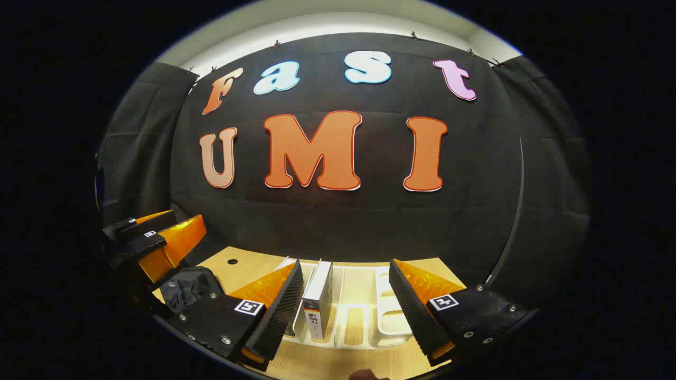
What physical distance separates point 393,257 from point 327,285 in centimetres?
43.9

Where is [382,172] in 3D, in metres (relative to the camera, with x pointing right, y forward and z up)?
(0.134, 0.540, 0.085)

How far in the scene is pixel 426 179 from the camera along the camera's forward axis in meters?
0.522

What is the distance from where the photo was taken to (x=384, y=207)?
0.581m

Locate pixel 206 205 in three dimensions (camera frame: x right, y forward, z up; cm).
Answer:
(-71.7, 70.7, -5.8)

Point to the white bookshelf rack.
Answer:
[388, 322]

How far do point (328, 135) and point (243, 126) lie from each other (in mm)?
378

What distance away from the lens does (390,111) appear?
1.551 feet

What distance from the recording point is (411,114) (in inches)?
18.23

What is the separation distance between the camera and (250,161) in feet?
1.982

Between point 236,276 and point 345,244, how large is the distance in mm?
483

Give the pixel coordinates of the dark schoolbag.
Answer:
(187, 287)

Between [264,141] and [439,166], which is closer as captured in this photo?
[439,166]

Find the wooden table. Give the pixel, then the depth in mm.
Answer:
(248, 264), 636 mm

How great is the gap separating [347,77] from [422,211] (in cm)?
60.7

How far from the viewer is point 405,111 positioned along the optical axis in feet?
1.521

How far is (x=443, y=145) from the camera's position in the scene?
47.8cm

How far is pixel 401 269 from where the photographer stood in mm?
121

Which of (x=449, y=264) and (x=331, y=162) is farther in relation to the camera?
(x=449, y=264)

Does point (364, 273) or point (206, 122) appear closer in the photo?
point (364, 273)
